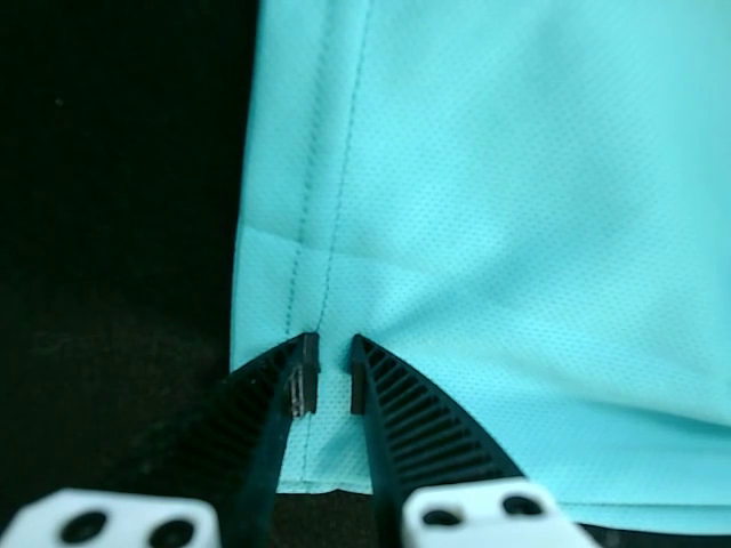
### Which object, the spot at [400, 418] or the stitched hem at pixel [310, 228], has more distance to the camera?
The farther one is the stitched hem at pixel [310, 228].

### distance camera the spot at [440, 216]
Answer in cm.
Its depth is about 12.8 cm.

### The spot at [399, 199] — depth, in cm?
12.7 cm from the camera.

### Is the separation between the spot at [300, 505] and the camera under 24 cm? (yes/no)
Yes

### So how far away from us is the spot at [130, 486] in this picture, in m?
Roughly 0.081 m.

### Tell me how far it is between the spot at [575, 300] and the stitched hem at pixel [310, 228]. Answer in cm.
Around 7.1 cm.

